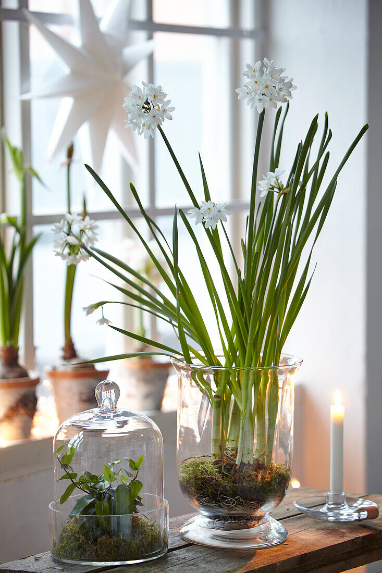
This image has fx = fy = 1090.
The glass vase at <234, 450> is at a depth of 137 cm.
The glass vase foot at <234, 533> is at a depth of 139 cm.
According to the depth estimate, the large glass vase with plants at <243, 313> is 140 cm from the camera.
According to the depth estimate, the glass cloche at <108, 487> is 135 cm from the camera.
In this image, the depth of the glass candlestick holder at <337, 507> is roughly 154 cm.
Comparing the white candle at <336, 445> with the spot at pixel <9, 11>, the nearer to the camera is the white candle at <336, 445>.
